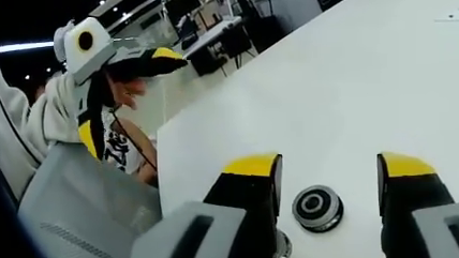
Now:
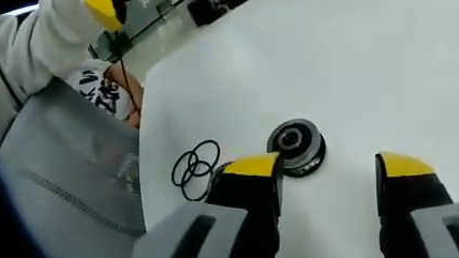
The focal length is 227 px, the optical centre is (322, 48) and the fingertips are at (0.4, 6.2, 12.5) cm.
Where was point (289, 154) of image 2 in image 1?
[310, 216]
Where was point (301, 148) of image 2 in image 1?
[322, 210]
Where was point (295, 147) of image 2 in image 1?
[317, 210]
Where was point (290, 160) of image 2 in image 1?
[311, 220]
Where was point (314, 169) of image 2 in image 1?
[333, 227]
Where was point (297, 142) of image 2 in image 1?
[318, 206]
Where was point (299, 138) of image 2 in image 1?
[320, 202]
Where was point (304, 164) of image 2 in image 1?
[324, 223]
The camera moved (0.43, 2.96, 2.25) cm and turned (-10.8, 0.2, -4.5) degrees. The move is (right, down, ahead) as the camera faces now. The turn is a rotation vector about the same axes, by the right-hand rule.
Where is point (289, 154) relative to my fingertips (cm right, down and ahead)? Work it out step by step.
In image 1: (310, 216)
Lens distortion: too large to triangulate
Depth by eye ~ 14.0 cm
Right of the camera ~ -2.3 cm
Down from the camera ~ 7.2 cm
Offset = (right, down, depth) - fingertips = (-2.3, 7.2, 14.0) - (0.4, 6.2, 12.5) = (-2.7, 1.0, 1.5) cm
Would closing now pinch that exact spot? maybe
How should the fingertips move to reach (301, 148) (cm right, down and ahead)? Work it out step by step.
In image 1: (322, 210)
Lens distortion: too large to triangulate
Depth by eye ~ 14.0 cm
Right of the camera ~ -1.4 cm
Down from the camera ~ 6.6 cm
Offset = (right, down, depth) - fingertips = (-1.4, 6.6, 14.0) - (0.4, 6.2, 12.5) = (-1.8, 0.4, 1.5) cm
Would closing now pinch that exact spot? maybe
